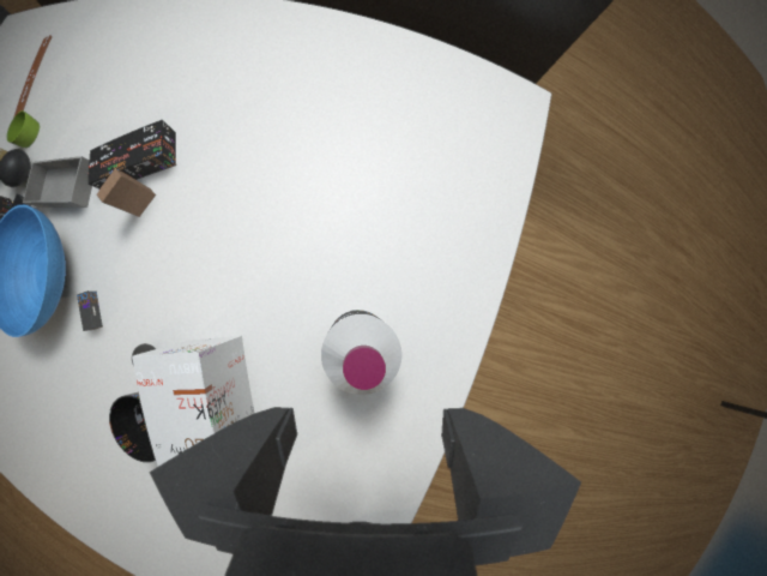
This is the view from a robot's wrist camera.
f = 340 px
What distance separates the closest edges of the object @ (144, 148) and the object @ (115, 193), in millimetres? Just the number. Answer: 20
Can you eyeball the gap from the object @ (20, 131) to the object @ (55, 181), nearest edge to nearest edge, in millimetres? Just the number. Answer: 92
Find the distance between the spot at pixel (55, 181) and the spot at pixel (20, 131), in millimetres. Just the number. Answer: 144
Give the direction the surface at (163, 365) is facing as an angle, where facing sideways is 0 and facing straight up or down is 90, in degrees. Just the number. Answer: 90
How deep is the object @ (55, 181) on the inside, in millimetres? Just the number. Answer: 38
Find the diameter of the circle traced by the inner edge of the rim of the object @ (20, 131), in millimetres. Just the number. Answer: 59
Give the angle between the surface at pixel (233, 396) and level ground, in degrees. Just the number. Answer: 90
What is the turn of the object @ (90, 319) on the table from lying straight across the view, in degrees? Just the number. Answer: 76
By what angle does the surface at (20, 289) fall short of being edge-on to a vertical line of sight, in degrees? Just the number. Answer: 48
